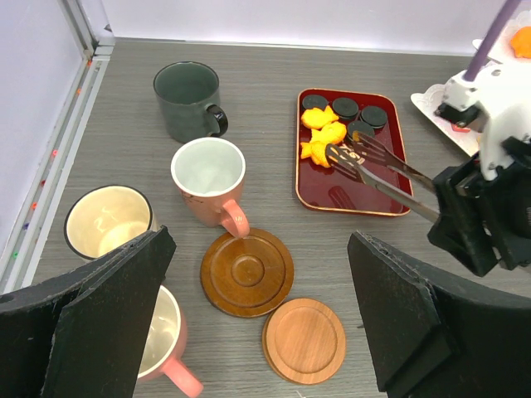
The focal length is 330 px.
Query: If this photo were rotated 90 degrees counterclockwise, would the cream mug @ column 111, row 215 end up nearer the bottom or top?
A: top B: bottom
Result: B
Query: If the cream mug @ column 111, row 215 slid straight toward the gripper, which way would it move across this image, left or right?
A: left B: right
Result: B
